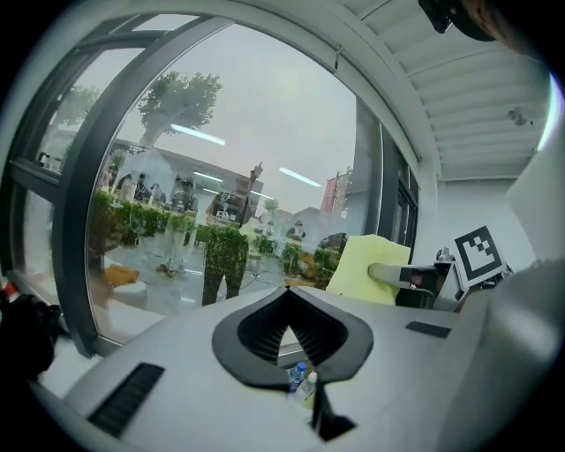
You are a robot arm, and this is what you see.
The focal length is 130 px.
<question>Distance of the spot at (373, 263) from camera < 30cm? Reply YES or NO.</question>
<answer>YES</answer>
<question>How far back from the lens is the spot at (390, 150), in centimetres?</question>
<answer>91.4cm</answer>
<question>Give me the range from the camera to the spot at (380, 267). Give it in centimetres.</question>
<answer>17.6cm</answer>
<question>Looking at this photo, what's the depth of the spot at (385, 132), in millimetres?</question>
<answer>962mm</answer>
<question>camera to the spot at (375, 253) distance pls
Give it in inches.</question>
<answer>7.5in</answer>
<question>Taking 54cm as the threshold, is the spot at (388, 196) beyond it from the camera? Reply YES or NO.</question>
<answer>YES</answer>
